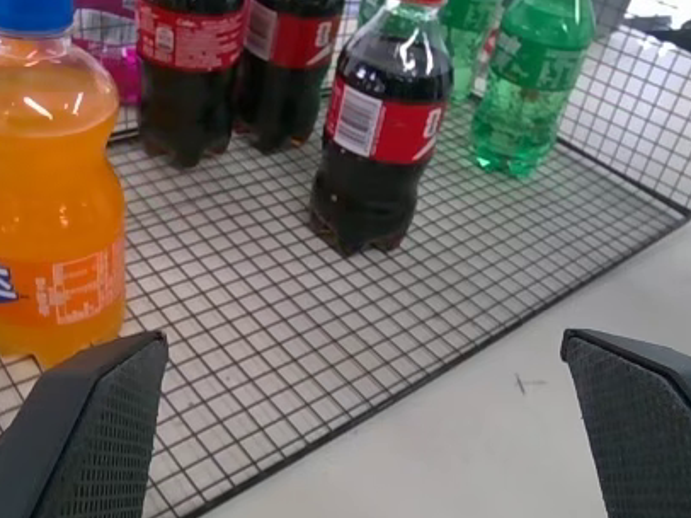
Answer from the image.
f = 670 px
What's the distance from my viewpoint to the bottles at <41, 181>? 22.0 centimetres
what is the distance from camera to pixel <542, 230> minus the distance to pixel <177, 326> 13.1 centimetres
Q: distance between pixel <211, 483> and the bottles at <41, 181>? 12.9 centimetres
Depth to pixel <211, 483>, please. 25.3 centimetres
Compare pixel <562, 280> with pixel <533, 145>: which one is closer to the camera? pixel <562, 280>
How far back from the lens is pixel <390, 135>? 33.3 centimetres
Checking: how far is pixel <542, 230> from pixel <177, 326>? 25.3 centimetres
